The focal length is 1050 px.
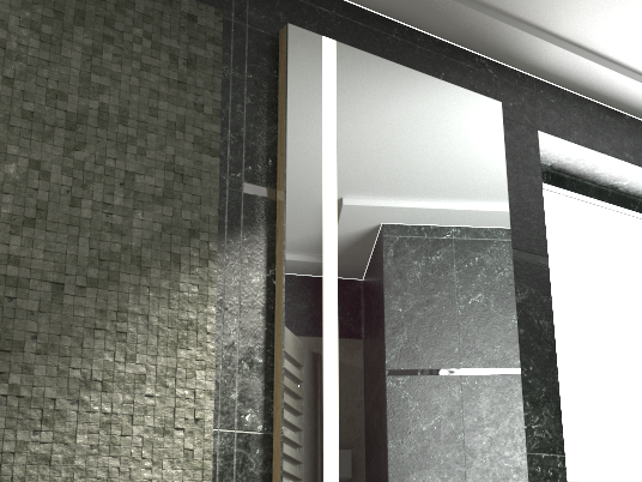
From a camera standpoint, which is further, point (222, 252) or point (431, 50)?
point (431, 50)

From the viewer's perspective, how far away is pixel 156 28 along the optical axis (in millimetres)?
2509

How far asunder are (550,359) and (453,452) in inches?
19.1

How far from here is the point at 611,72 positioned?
3.13 meters

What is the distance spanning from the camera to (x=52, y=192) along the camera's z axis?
2.25 m

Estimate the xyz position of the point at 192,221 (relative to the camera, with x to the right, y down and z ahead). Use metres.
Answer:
(-0.26, -0.04, 2.39)

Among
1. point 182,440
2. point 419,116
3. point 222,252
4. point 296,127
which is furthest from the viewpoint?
point 419,116

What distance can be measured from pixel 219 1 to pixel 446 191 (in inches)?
28.0

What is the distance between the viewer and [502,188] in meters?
2.87

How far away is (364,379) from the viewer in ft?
7.97

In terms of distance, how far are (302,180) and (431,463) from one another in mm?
722

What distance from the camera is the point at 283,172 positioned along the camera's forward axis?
2.52 metres

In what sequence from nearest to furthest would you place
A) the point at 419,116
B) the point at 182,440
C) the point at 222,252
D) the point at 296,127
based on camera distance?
the point at 182,440
the point at 222,252
the point at 296,127
the point at 419,116

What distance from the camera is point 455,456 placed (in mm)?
2490

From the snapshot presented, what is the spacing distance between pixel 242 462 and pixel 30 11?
40.1 inches

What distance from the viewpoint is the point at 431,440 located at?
2.47m

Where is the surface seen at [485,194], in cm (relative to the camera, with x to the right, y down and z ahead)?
(44, -13, 282)

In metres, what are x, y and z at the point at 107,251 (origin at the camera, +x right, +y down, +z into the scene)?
(-0.41, 0.02, 2.27)

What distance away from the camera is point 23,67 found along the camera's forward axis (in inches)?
91.1

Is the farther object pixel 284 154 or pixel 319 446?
pixel 284 154

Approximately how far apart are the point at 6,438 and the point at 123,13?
95 centimetres

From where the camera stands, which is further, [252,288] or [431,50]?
[431,50]

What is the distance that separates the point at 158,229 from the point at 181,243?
5 centimetres
